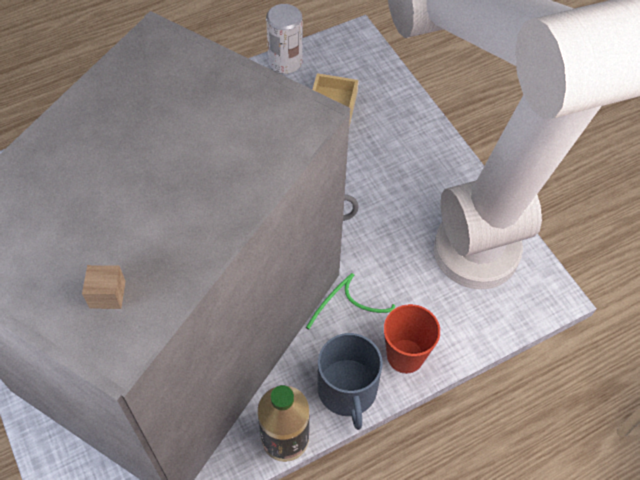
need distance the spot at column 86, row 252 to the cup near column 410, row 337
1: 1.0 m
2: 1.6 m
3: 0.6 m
3

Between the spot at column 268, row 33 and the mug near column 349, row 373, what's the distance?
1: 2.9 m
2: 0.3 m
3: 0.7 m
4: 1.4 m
3

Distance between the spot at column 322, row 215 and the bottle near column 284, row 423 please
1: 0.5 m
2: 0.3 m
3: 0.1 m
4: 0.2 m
2

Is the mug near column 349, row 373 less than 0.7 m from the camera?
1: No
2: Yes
1

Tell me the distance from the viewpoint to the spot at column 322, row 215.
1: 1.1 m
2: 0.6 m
1

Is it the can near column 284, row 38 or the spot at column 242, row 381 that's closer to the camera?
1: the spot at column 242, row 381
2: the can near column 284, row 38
1

